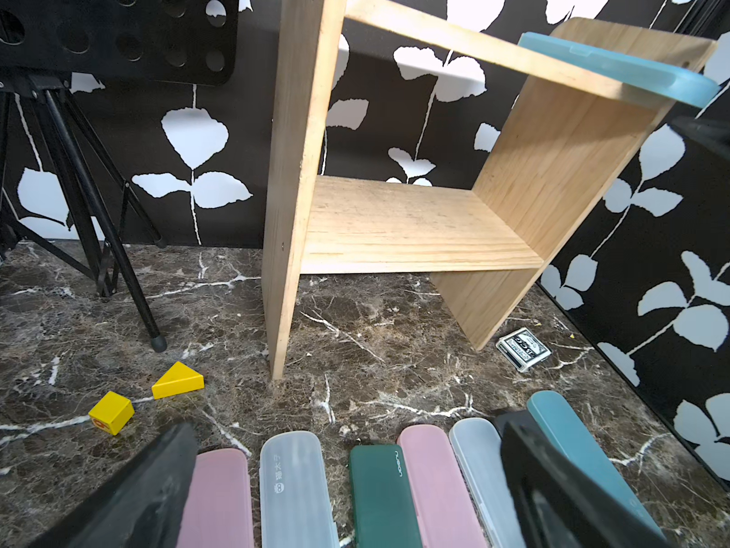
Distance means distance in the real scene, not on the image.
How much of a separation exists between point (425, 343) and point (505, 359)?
0.545ft

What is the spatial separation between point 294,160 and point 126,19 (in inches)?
8.37

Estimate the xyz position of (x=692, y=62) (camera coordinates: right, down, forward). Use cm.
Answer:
(33.1, -20.1, 32.0)

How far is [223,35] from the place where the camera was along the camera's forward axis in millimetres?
342

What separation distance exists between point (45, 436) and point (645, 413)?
0.931 metres

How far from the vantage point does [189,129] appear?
0.497m

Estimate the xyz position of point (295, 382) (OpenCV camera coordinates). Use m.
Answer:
(-0.104, 0.150, 0.454)

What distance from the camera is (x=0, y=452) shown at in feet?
1.006

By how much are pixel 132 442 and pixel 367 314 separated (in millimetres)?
383

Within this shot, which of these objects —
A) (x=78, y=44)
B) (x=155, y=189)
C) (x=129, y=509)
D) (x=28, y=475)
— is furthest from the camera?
(x=155, y=189)

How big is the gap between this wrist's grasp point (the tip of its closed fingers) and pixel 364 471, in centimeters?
33.1

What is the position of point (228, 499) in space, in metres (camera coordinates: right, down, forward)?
(-0.146, 0.225, 0.327)

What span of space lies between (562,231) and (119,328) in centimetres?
64.9

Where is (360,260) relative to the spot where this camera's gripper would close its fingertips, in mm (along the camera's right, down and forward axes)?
(-2, -62, 257)

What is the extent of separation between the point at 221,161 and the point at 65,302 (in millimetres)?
313

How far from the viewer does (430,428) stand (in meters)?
0.449

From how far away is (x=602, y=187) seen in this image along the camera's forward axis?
399mm

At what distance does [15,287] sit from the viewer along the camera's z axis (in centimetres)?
43.2

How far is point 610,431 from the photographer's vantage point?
0.556 meters

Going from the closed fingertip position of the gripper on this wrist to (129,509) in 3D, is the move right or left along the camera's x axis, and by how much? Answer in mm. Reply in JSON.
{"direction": "left", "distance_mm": 45}

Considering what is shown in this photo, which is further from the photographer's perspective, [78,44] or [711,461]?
[711,461]

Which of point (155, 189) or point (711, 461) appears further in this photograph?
point (711, 461)

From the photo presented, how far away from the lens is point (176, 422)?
375 mm

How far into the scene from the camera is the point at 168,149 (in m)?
0.507

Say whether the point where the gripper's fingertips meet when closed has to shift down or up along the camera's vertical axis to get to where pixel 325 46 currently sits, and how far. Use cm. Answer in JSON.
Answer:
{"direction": "up", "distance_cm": 19.1}

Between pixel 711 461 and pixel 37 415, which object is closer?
pixel 37 415

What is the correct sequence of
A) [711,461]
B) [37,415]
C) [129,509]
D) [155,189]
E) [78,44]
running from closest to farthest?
[129,509] → [78,44] → [37,415] → [155,189] → [711,461]
